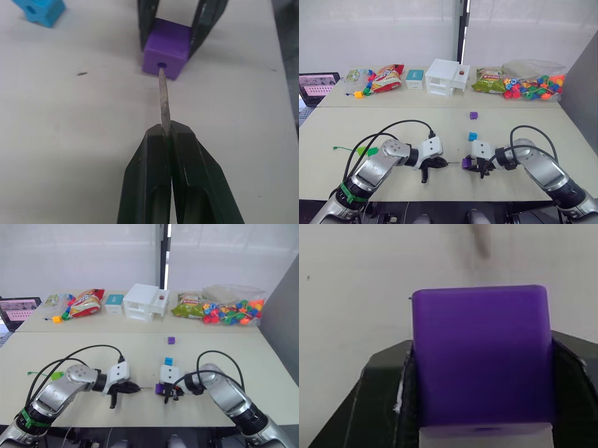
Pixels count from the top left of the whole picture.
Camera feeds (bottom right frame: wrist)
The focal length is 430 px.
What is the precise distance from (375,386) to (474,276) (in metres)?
0.051

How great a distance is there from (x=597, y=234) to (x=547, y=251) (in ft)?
0.049

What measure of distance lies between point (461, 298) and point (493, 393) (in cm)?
2.0

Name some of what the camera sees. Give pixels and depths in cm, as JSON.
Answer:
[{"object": "purple cube", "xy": [482, 357], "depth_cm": 8.5}]

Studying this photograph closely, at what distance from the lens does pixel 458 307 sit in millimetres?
87

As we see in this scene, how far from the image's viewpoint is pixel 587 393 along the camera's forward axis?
70 mm

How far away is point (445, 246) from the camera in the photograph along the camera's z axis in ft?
0.376

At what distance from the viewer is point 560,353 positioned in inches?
3.25

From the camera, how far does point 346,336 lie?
10.8 centimetres

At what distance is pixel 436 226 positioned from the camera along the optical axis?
11.6cm

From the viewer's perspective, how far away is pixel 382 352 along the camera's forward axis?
87 millimetres

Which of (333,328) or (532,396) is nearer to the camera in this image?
(532,396)

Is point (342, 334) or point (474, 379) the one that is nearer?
point (474, 379)

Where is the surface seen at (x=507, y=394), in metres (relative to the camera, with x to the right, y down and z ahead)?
(0.011, 0.011, 0.083)

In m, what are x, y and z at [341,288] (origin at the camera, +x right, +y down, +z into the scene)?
(-0.028, -0.012, 0.111)

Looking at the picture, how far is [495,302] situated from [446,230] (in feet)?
0.123

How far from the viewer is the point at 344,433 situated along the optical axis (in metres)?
0.066
